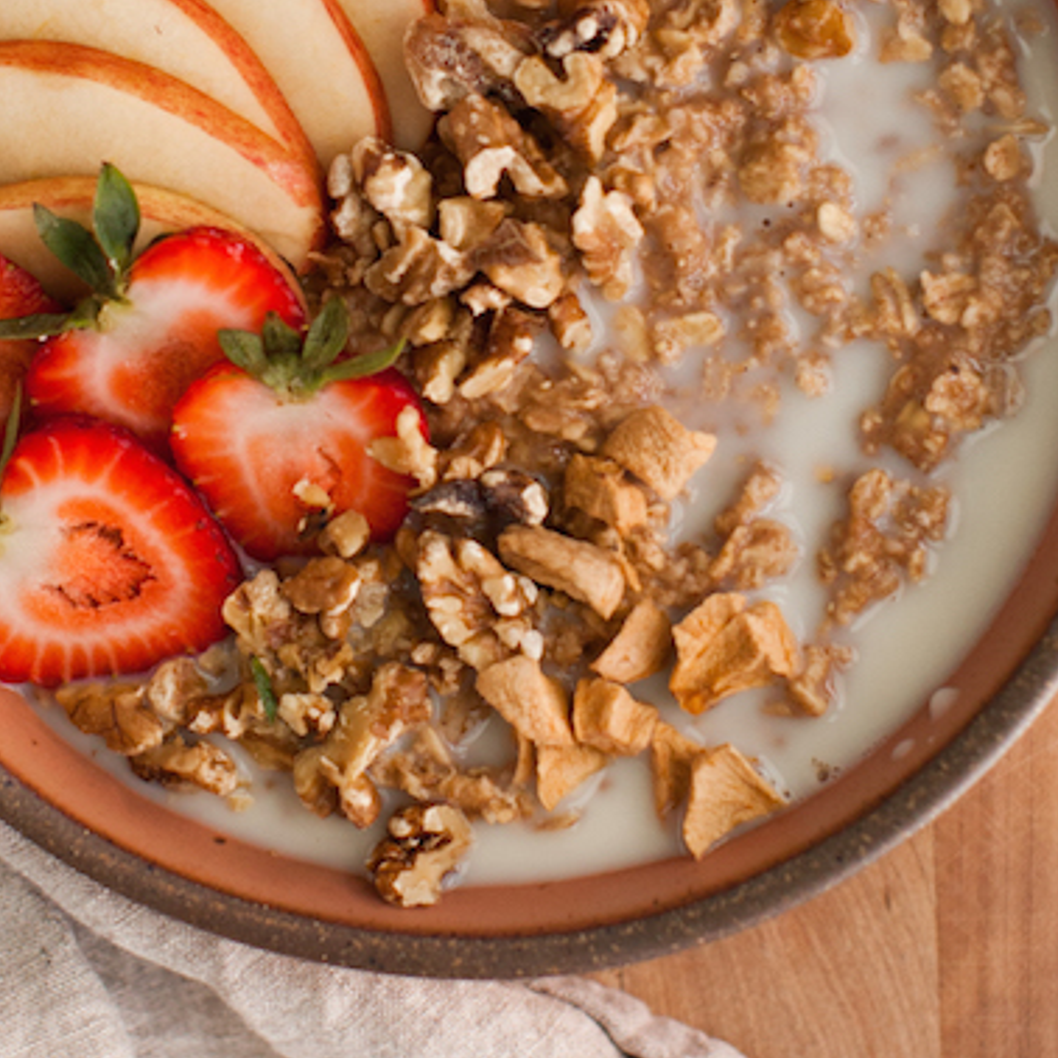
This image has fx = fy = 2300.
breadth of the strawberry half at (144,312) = 0.03 m
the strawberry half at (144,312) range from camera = 0.30 m
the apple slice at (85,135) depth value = 0.30 m
